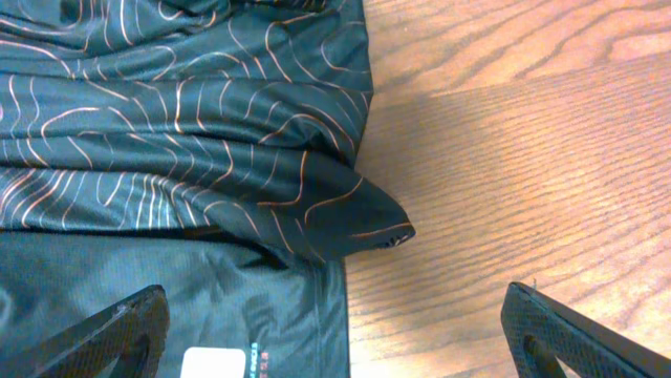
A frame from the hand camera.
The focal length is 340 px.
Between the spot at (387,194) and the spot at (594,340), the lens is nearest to the spot at (594,340).
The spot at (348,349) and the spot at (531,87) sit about 8.9in from each other.
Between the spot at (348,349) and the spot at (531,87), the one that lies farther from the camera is the spot at (531,87).
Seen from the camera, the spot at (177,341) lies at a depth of 8.1in.
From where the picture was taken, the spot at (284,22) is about 9.9in away.
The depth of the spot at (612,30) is 10.4in.
